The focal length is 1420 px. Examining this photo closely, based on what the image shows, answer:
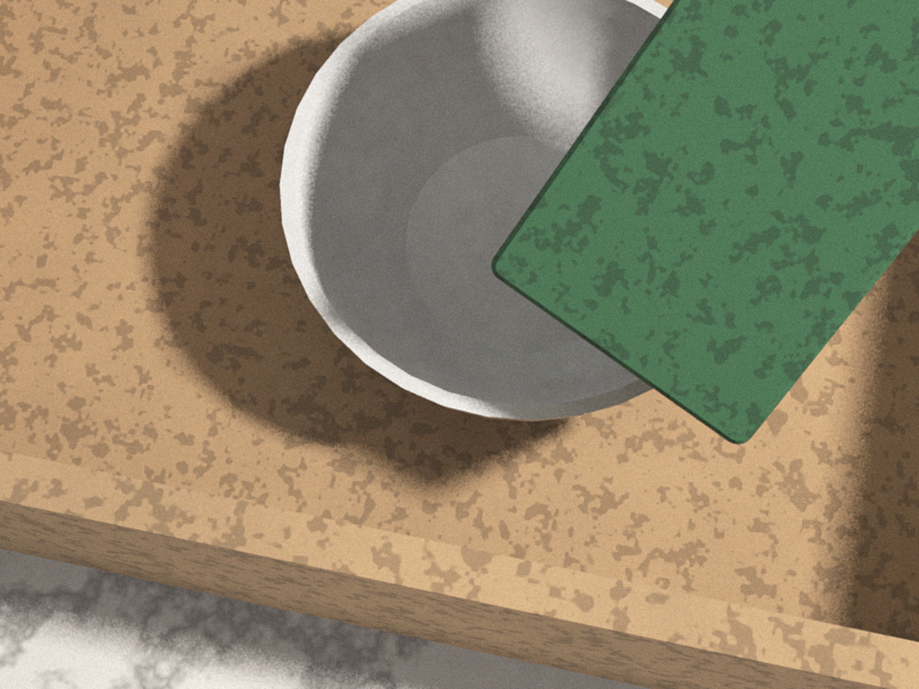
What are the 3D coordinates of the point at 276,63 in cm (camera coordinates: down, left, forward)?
(-6.9, 4.5, 34.7)

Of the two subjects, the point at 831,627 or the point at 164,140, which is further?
the point at 164,140

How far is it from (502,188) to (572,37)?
38 millimetres

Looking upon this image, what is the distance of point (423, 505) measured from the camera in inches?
12.27

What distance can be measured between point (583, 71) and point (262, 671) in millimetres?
152

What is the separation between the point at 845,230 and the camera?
240 mm

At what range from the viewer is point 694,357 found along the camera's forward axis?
24.9 centimetres

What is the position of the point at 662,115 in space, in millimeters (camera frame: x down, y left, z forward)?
(-39, -34, 240)

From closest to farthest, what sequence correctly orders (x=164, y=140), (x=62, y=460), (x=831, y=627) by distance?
(x=831, y=627), (x=62, y=460), (x=164, y=140)

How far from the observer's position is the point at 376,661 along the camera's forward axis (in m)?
0.30

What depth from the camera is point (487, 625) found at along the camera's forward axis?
0.851ft

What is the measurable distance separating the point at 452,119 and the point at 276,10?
0.187ft

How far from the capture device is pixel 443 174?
33.2 cm

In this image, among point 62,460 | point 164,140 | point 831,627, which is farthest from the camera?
point 164,140

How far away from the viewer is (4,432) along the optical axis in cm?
31.8

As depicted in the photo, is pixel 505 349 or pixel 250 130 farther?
pixel 250 130

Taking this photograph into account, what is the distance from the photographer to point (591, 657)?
272 millimetres

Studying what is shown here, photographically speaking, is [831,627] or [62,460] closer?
[831,627]

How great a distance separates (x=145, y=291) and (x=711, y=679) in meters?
0.15

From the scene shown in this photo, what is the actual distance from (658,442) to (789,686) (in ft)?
0.25

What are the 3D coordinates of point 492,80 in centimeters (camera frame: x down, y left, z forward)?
(-6.1, -0.8, 33.0)

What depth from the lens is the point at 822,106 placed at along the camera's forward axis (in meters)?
0.24

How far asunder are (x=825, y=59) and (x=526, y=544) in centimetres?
12.6
